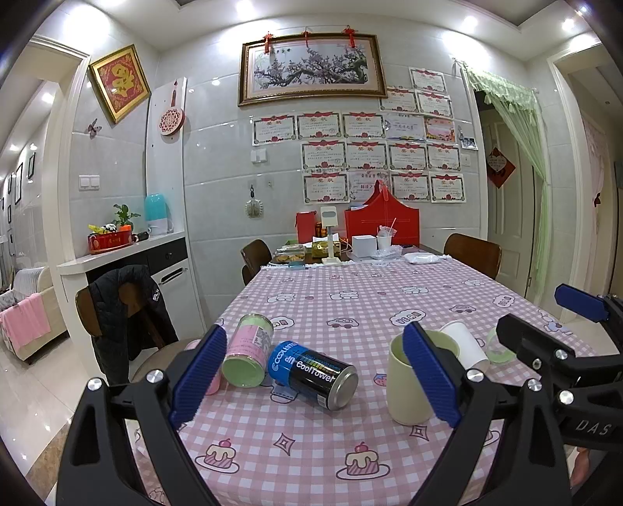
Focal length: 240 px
Identify the one closer to the camera: the green cup at (408, 383) or pixel (481, 335). Answer: the green cup at (408, 383)
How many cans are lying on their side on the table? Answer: One can
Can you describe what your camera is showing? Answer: A dining table with a pink and white checked cloth holds cans and cups between black gripper arms with blue pads, in a room with certificates on a tiled wall.
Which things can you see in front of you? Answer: I can see cans, cups, a table with a checked cloth, chairs, a red gift bag, certificates on the wall and a framed picture.
